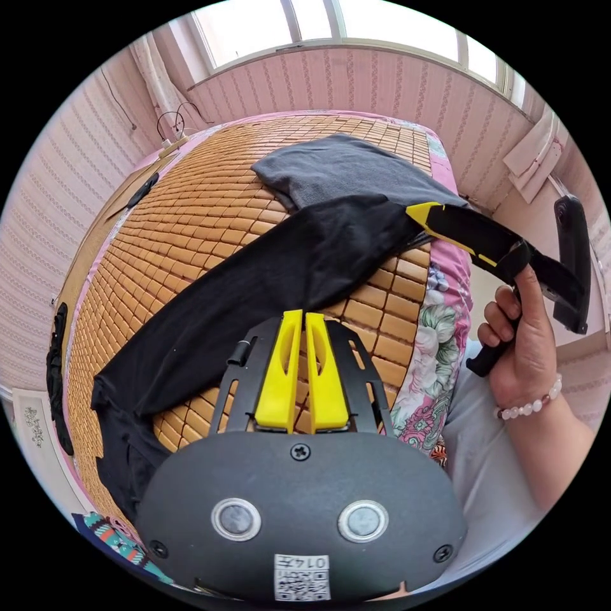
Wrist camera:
I want to know how far the point at <445, 198> is from the camera. 9.7 inches.
